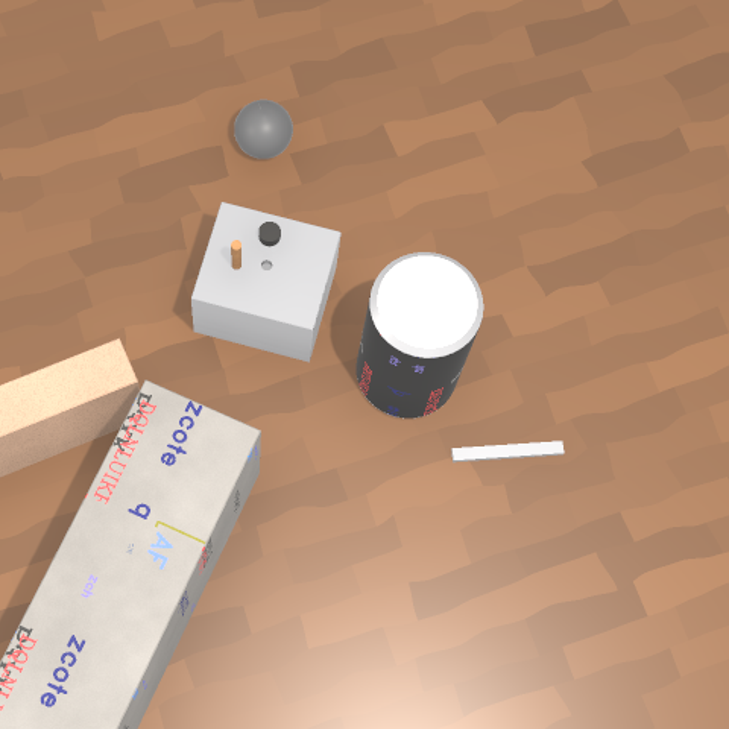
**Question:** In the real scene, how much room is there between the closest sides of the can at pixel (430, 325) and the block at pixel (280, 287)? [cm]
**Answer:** 3

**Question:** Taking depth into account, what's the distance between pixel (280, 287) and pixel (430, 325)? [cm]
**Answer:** 12

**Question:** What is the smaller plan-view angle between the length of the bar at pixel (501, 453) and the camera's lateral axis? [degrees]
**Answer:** 6

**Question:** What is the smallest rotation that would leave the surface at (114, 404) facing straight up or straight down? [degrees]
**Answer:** 90

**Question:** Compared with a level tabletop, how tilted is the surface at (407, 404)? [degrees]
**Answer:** 90

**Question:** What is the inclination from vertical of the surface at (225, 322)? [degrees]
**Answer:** 0

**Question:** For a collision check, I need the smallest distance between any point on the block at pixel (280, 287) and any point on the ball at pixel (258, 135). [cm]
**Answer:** 6

